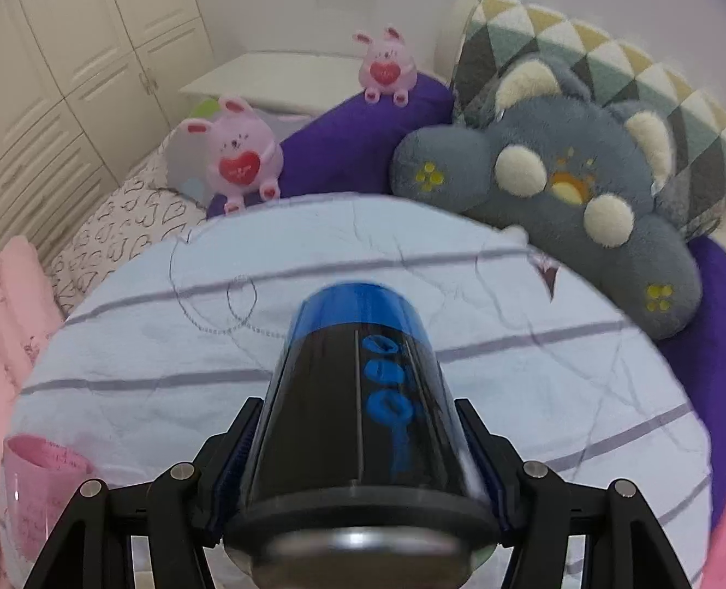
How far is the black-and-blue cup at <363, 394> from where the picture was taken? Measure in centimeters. 7.6 centimeters.
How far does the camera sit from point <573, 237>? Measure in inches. 19.7 inches.
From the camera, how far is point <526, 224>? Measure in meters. 0.549 meters.
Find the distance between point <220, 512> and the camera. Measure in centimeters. 5.9 centimeters.
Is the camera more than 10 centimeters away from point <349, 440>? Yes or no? No.
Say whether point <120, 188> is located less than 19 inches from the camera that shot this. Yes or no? No.
